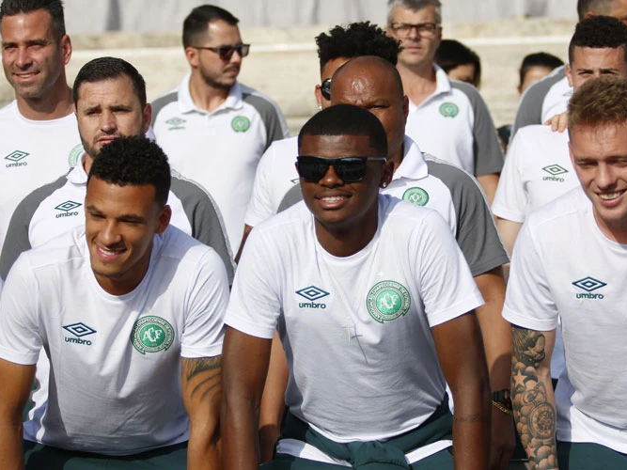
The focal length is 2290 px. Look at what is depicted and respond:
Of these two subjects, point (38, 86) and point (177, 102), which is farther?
point (177, 102)

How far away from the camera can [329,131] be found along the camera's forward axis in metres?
7.40

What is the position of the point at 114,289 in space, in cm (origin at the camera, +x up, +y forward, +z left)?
(-19, 799, 69)

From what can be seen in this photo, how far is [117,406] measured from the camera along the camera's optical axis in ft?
26.7

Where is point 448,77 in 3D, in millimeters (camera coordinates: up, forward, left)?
(911, 13244, -783)

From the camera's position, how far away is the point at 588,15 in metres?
11.2

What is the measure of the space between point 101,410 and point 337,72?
5.64ft

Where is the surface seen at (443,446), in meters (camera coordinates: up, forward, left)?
(-0.73, 7.94, -0.45)

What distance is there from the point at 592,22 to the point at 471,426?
11.0ft

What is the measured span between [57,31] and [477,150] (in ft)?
7.79

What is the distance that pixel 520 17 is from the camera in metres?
19.8

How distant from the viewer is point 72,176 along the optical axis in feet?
29.9

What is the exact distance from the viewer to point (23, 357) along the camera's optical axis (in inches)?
312

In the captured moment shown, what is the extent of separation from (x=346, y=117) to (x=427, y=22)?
4820 mm

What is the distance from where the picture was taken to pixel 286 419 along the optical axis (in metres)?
8.23

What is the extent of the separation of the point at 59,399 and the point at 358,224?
1430 mm

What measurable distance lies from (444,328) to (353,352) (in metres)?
0.34

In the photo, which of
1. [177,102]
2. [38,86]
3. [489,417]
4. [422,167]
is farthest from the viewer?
[177,102]

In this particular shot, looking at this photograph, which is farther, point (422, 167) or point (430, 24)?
point (430, 24)

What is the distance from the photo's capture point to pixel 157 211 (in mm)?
7887

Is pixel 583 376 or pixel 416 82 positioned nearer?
pixel 583 376

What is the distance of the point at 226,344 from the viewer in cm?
762

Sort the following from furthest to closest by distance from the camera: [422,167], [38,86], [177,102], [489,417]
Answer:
[177,102]
[38,86]
[422,167]
[489,417]
